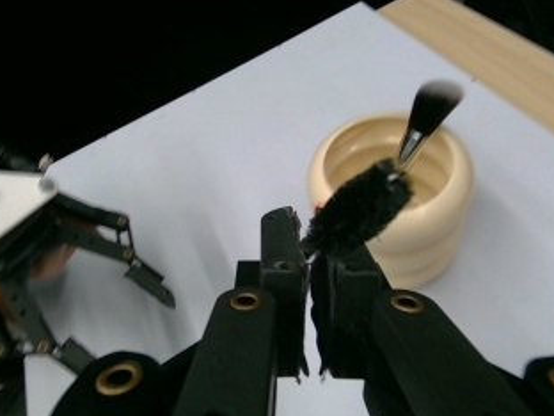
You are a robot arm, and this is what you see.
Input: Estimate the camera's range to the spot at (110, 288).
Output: I'd estimate 36.1 centimeters.
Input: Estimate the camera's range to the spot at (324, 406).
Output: I'd estimate 26.7 centimeters.
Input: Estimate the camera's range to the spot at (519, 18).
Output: I'd estimate 122.4 centimeters.
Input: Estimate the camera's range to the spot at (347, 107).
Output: I'd estimate 41.1 centimeters.
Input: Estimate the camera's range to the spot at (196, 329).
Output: I'd estimate 31.9 centimeters.
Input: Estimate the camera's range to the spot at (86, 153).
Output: I'd estimate 47.6 centimeters.
